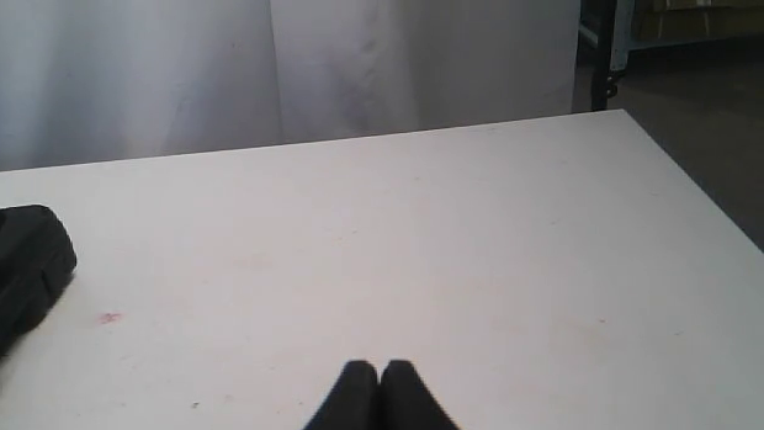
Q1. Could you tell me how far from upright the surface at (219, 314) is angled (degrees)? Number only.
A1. 90

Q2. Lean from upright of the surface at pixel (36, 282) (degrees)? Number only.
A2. 14

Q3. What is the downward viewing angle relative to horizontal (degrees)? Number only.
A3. 30

